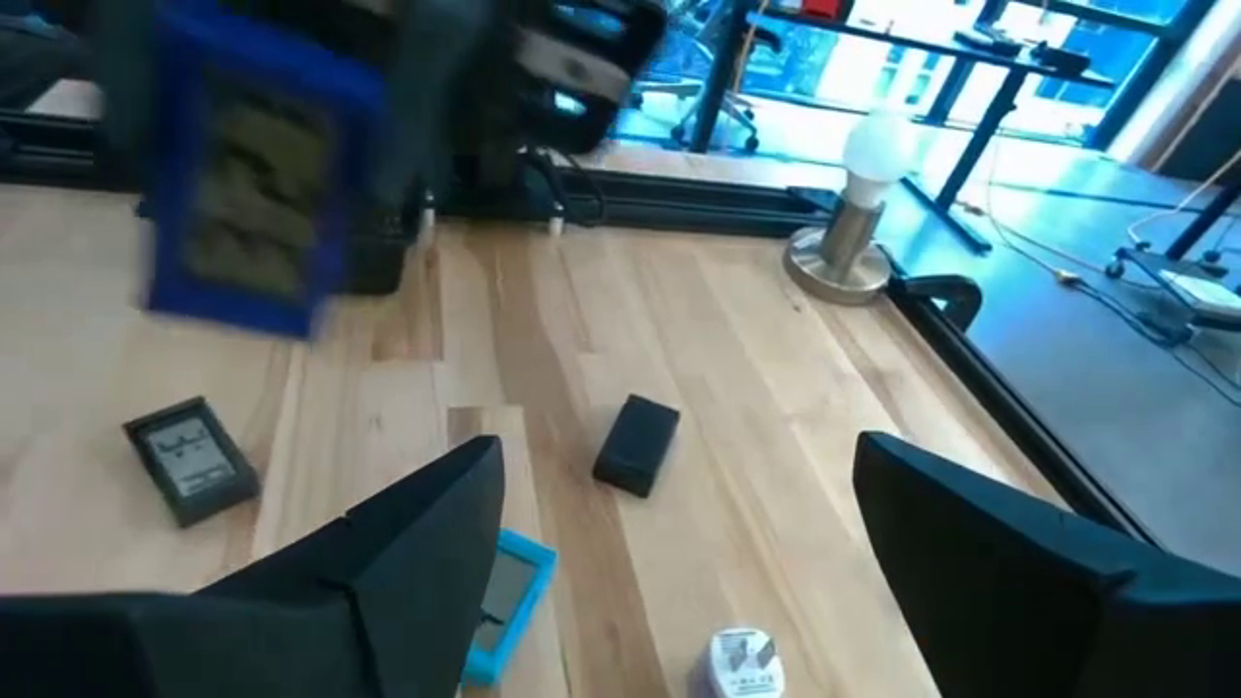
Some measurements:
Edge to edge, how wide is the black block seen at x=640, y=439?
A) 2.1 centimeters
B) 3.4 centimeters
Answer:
B
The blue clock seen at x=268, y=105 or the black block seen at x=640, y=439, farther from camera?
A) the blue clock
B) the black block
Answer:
B
